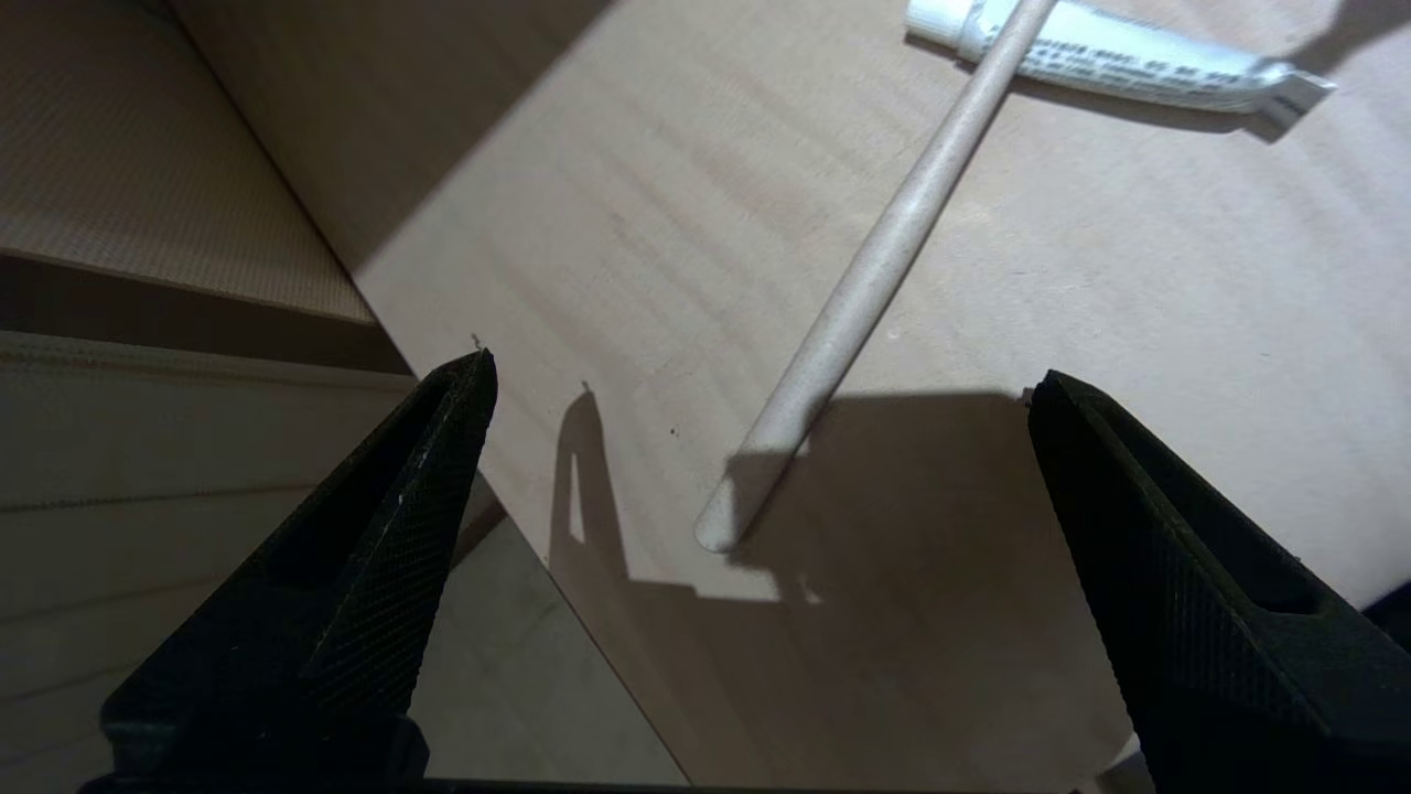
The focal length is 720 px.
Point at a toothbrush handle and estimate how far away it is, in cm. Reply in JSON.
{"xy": [871, 275], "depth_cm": 13.6}
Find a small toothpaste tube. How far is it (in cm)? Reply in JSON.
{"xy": [1123, 55], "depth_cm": 12.2}
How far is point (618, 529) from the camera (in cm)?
15.9
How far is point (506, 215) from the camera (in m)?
0.168
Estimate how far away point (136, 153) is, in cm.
16.0
